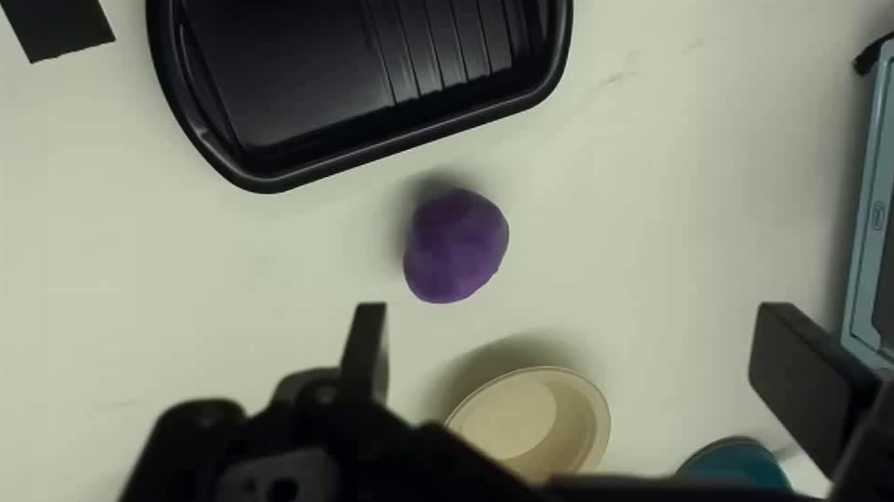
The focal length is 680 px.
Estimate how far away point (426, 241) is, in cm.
45.0
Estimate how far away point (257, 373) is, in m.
0.525
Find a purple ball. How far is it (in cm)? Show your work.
Pixel: (457, 242)
Opposite edges: (442, 303), (470, 192)
Apparent span = √((470 - 442)² + (303 - 192)²) = 114 px
Actual span ≈ 7.7 cm
Depth = focal length · actual span / apparent span = 680 · 7.7 / 114 = 45.9 cm
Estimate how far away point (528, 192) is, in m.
0.515
